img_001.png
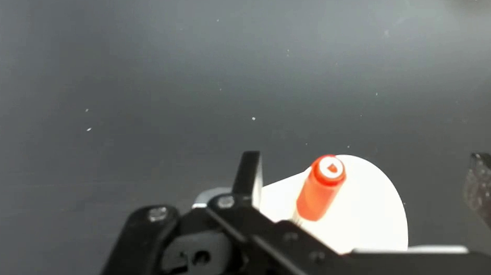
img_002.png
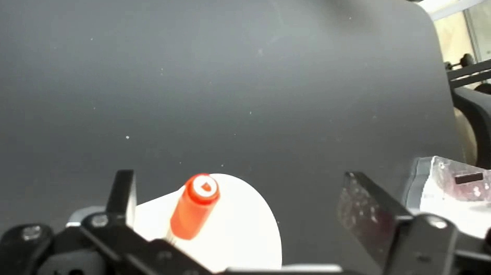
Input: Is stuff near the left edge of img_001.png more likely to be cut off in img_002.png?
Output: Yes.
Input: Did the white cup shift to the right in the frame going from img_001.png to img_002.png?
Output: No.
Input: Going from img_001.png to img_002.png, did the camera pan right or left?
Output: Right.
